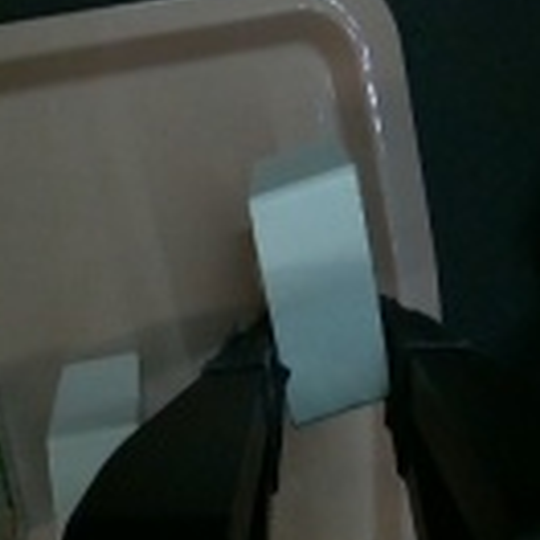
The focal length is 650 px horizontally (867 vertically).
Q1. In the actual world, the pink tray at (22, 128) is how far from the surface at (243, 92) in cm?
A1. approximately 6.1 cm

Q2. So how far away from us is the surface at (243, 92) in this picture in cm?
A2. approximately 18.4 cm

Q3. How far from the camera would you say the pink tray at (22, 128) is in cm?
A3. approximately 17.9 cm

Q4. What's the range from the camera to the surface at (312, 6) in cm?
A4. approximately 17.4 cm

